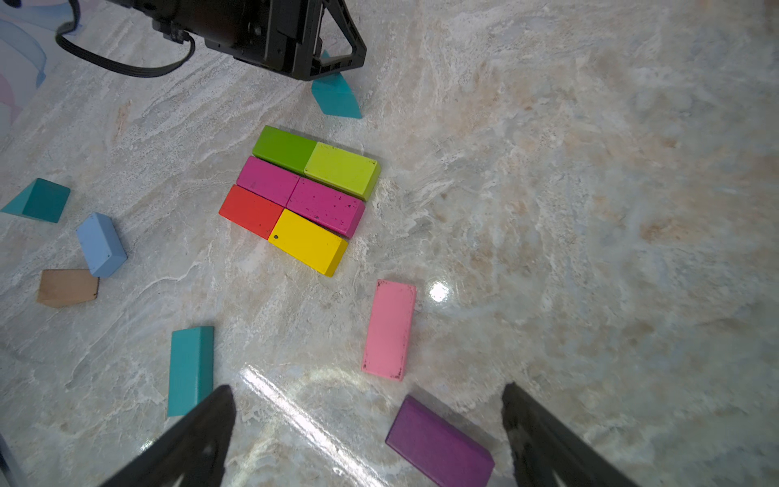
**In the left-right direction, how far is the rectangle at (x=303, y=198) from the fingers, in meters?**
Left 0.060 meters

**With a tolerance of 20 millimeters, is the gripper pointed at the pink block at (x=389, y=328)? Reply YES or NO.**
NO

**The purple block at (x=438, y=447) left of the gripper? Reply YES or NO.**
NO

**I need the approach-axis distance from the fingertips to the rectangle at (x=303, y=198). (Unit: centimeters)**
Approximately 16.0 centimeters

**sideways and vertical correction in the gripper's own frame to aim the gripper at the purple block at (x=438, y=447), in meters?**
Right 0.040 meters, down 0.091 meters

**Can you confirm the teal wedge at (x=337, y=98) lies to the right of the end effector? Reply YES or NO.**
NO

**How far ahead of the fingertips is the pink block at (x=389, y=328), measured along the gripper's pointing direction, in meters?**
Approximately 0.082 meters

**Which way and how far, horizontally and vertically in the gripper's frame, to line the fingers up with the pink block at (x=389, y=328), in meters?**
Right 0.011 meters, down 0.046 meters

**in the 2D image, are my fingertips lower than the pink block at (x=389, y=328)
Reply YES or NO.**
YES

